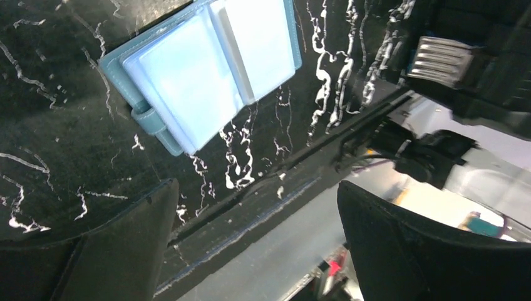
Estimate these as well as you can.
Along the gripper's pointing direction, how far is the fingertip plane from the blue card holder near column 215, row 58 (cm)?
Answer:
10.9 centimeters.
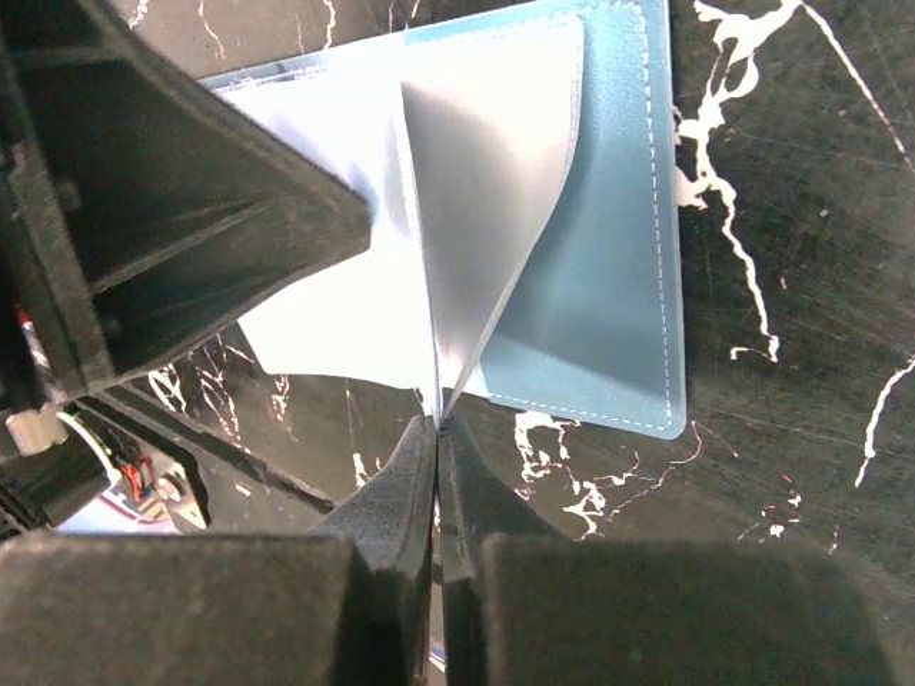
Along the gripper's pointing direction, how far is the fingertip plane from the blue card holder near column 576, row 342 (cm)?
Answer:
2.7 centimeters.
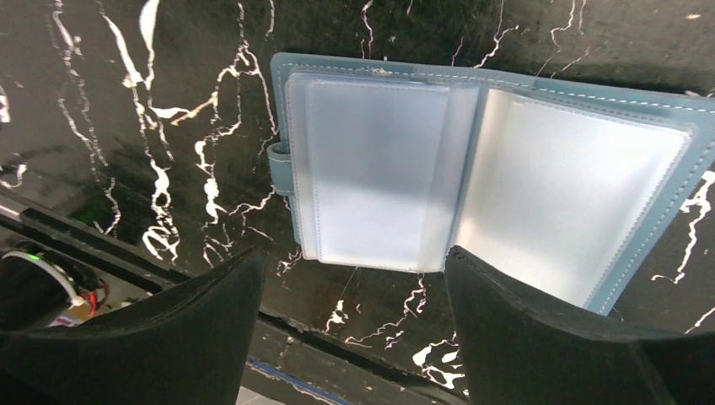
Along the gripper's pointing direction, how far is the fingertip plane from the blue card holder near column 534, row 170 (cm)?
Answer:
1.4 centimeters.
